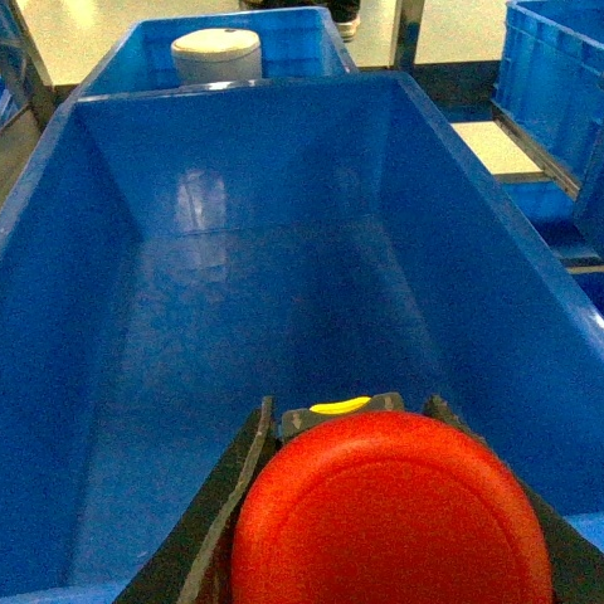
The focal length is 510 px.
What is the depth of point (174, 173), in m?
0.568
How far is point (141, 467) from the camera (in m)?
0.399
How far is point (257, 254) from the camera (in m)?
0.592
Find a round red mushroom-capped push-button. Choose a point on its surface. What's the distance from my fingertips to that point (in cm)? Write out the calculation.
Where the fingertips would meet: at (347, 427), depth ≈ 10.0 cm
Round red mushroom-capped push-button: at (391, 516), depth ≈ 6.1 cm
Forward = object depth − fingertip depth = 6.1 − 10.0 = -3.9 cm
Right of the fingertips ≈ 0.2 cm
Down from the fingertips ≈ 0.2 cm
Distance = √(forward² + right² + down²) = √((-3.9)² + 0.2² + 0.2²) = 3.9 cm
